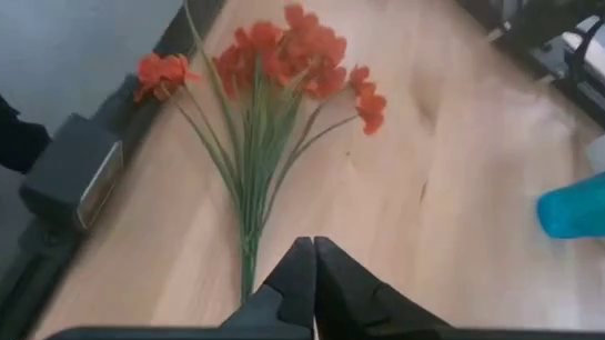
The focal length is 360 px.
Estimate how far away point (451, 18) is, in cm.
43.9
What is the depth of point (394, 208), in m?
0.32
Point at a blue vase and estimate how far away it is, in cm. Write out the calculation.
Position in the image: (584, 209)
Endpoints: (583, 180), (585, 235)
Size in pixels = sqrt((585 - 583)**2 + (235 - 180)**2) = 55 px
Actual size ~ 6.0 cm
Depth = focal length * actual size / size in pixels = 360 * 6.0 / 55 = 39.3 cm
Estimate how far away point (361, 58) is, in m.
0.35
